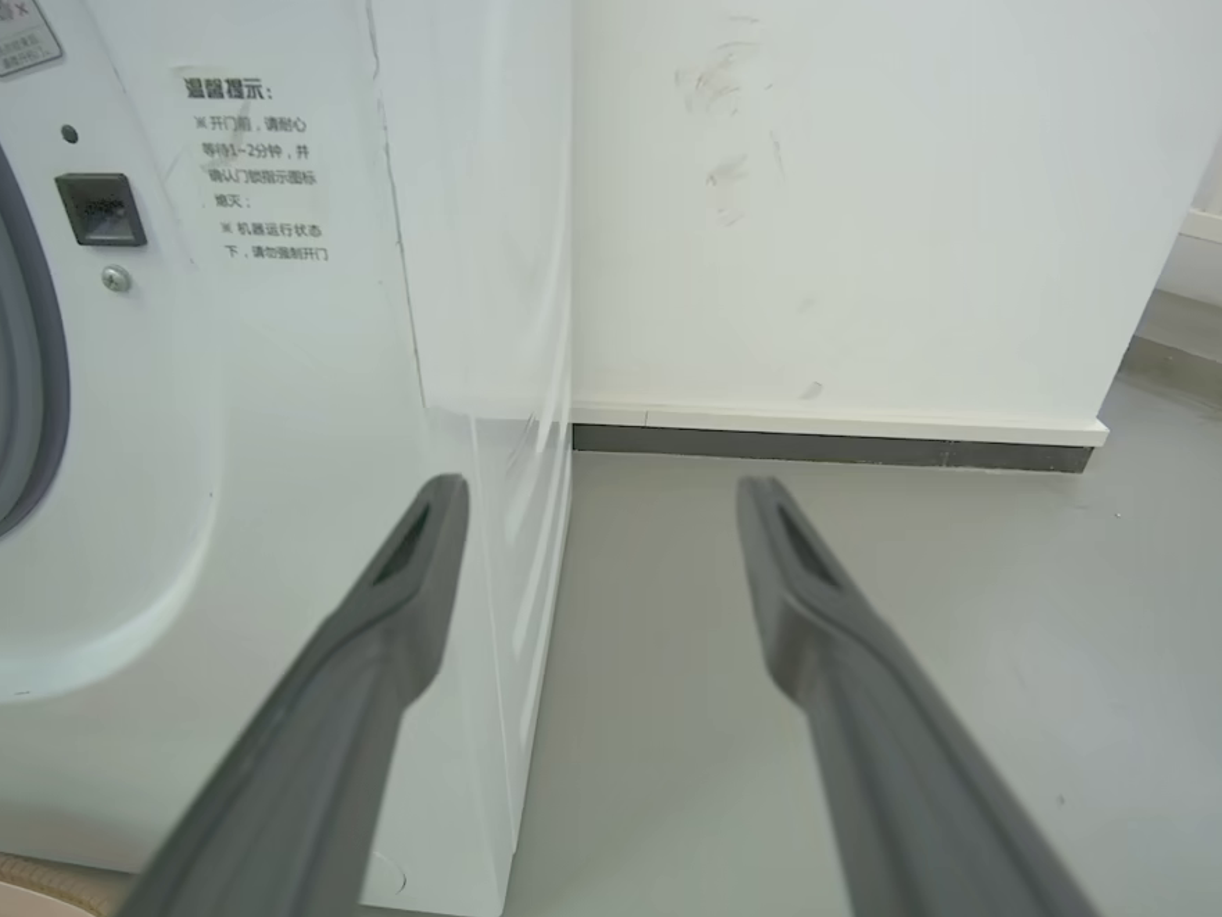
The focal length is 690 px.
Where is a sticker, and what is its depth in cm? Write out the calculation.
Location: (246, 132)
Edges: (239, 73), (269, 268)
Apparent size = √((269 − 239)² + (268 − 73)²) = 197 px
Physical size ≈ 5.0 cm
Depth = focal length × physical size ÷ apparent size = 690 × 5.0 ÷ 197 = 17.5 cm
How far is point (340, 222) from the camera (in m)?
0.188
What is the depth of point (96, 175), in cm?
20.4
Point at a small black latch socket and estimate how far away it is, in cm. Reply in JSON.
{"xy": [92, 190], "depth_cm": 20.8}
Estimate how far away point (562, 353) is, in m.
0.652
